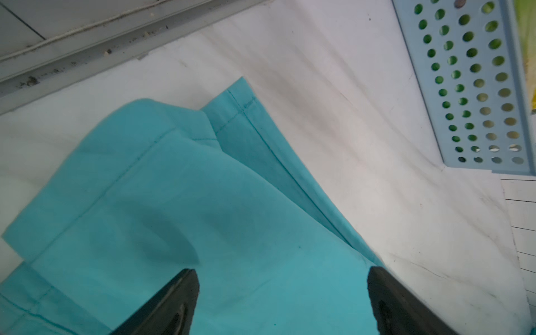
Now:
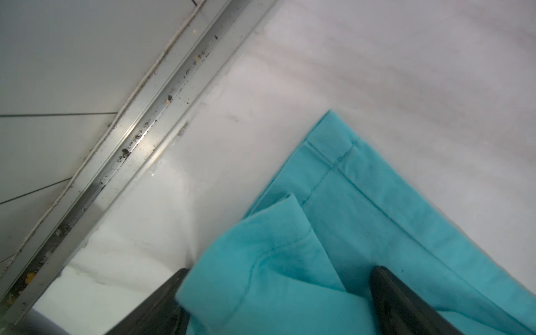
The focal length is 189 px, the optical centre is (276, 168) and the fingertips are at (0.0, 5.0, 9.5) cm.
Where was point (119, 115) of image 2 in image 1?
[47, 42]
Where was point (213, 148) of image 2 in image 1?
[164, 76]
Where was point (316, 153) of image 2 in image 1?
[232, 98]
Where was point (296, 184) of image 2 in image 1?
[218, 115]
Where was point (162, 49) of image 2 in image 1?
[118, 13]
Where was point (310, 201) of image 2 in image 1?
[225, 129]
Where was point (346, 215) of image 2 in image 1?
[246, 143]
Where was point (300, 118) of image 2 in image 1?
[226, 78]
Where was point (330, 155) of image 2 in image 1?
[240, 101]
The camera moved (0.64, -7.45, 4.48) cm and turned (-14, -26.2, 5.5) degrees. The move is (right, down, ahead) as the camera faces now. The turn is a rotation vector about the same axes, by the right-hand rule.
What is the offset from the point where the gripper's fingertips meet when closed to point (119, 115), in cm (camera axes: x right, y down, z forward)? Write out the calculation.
In image 1: (47, 42)
Lens distortion: small, but non-square pixels can throw off triangulation
Estimated depth ≈ 11.6 cm
Right of the camera ≈ -9.7 cm
Down from the camera ≈ -3.1 cm
Offset = (right, down, depth) - fingertips = (-9.7, -3.1, 11.6) - (0.0, 5.0, 9.5) = (-9.7, -8.1, 2.1) cm
Is that point where the fingertips would close? no
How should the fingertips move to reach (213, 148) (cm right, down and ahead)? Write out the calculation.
In image 1: (164, 76)
Lens distortion: small
With the camera's turn undone = (164, 76) rotated by (14, 26.2, -5.5) degrees = (244, 39)
Parallax in y = 39 - 148 = -109 px
Pixels from centre = 39 - 168 = -129 px
Depth = (focal length × move down - pixels from centre × move ahead) / parallax = (189 × (-7.45) - (-129) × 4.48) / (-109) = (-1408.05 - (-577.92)) / (-109) = -830.13 / (-109) = 7.6 cm
Right of the camera = (x - centre x) × depth / focal length = (213 - 276) × 7.6 / 189 = -2.5 cm
Down from the camera = (y - centre y) × depth / focal length = (148 - 168) × 7.6 / 189 = -0.8 cm
Offset = (right, down, depth) - fingertips = (-2.5, -0.8, 7.6) - (0.0, 5.0, 9.5) = (-2.5, -5.8, -1.9) cm
Is that point where the fingertips would close? no
